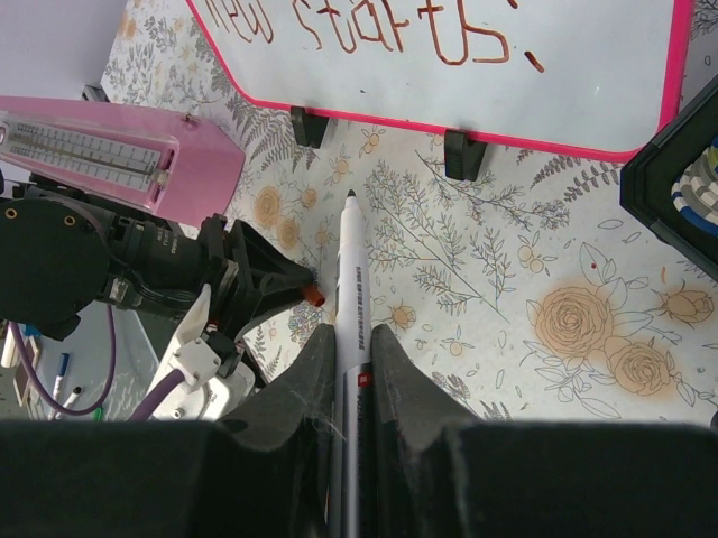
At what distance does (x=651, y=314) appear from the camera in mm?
248

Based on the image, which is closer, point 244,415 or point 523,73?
point 244,415

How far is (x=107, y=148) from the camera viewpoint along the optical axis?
1.377 feet

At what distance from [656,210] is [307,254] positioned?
27.4 centimetres

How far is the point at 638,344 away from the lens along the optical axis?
0.251 meters

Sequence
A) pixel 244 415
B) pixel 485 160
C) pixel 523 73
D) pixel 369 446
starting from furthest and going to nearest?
pixel 485 160
pixel 523 73
pixel 369 446
pixel 244 415

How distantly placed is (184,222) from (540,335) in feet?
1.179

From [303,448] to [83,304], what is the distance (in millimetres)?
195

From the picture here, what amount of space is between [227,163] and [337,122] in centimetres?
13.2

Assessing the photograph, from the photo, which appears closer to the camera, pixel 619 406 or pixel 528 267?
pixel 619 406

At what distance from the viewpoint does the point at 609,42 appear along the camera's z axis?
0.203 m

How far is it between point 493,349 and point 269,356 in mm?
221

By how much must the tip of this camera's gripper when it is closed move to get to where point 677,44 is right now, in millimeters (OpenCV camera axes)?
(124, -107, 37)

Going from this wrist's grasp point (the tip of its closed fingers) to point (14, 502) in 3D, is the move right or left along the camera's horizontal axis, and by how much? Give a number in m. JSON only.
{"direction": "left", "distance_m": 0.021}

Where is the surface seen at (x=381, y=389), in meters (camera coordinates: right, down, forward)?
(0.005, 0.024, 0.095)

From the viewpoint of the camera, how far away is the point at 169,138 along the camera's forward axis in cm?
44.5

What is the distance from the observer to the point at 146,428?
3.4 centimetres

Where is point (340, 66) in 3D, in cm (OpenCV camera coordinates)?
(-1.2, -13.5, 32.5)

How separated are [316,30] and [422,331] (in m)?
0.212

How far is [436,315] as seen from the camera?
0.331 metres

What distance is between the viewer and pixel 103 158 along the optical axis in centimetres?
42.3

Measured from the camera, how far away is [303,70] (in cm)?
35.3

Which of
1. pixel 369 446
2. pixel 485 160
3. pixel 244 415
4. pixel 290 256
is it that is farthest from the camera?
pixel 290 256

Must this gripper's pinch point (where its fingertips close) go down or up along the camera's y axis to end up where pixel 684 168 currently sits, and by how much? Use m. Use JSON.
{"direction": "up", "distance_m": 0.062}

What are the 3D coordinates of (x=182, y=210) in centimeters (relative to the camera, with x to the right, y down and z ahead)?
(-17.4, -5.8, 47.7)

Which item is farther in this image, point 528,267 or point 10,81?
point 10,81

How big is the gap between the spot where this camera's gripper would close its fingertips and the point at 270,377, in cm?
31.5
